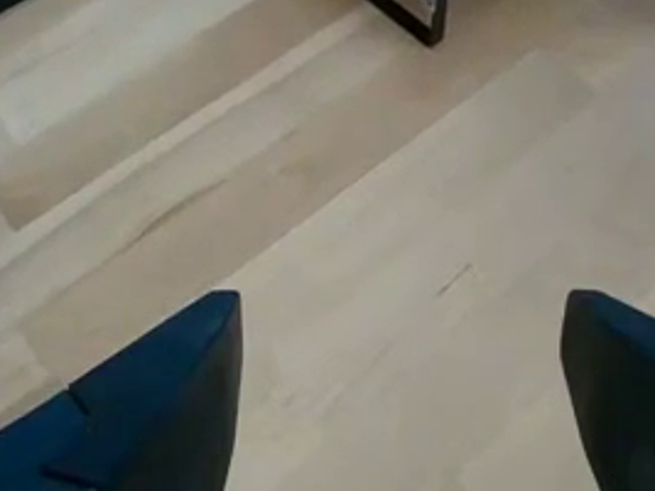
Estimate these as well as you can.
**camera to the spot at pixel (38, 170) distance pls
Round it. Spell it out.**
Forty-three centimetres.

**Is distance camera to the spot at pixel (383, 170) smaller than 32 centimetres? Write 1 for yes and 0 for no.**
0

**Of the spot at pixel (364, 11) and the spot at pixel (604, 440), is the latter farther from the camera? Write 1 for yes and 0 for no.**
0

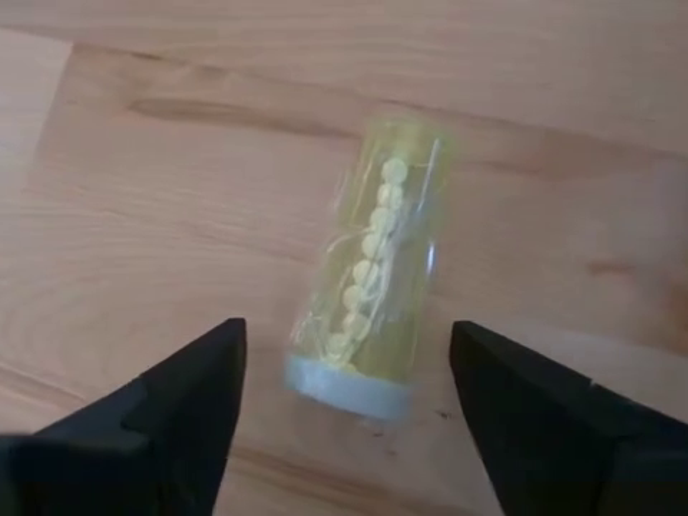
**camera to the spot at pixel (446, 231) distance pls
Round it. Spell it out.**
Twelve centimetres.

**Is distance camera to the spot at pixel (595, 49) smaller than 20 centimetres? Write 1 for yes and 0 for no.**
1

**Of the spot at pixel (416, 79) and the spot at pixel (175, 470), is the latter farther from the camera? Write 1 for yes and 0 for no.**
0

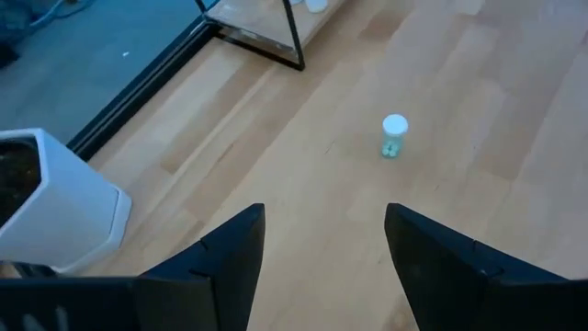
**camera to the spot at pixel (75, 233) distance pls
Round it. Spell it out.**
Thirty-four centimetres.

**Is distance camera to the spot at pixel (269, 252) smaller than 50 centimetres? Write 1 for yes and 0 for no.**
1

